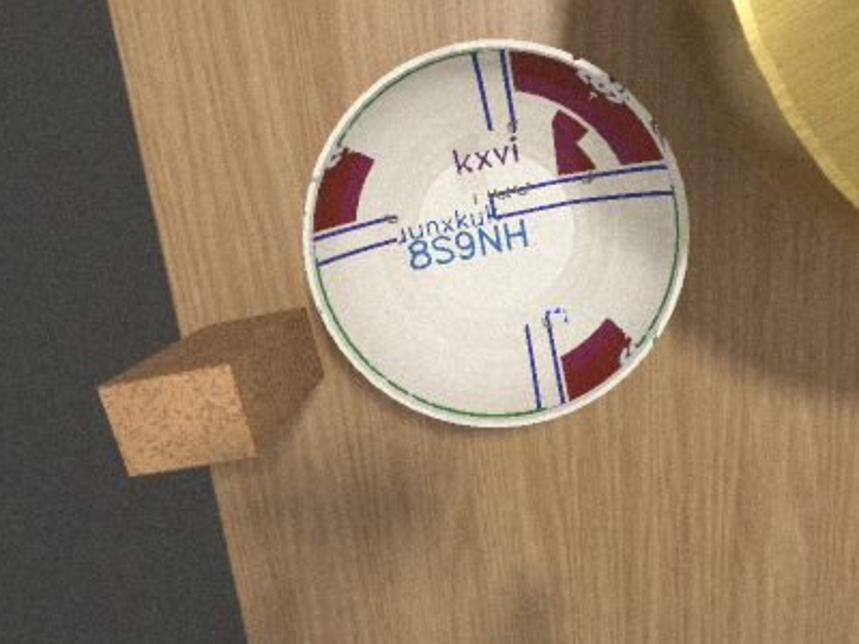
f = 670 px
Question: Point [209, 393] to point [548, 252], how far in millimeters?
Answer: 155

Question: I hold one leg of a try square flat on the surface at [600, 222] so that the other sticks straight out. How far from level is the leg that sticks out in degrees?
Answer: 44

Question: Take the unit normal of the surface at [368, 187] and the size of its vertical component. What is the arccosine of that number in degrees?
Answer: 54

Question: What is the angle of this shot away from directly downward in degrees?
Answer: 16

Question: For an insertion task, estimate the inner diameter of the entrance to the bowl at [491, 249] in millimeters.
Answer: 138

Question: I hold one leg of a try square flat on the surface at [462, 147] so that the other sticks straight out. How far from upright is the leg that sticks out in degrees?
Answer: 43

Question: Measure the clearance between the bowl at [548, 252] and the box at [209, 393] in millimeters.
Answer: 26

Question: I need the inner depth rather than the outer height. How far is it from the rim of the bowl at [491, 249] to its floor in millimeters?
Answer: 54

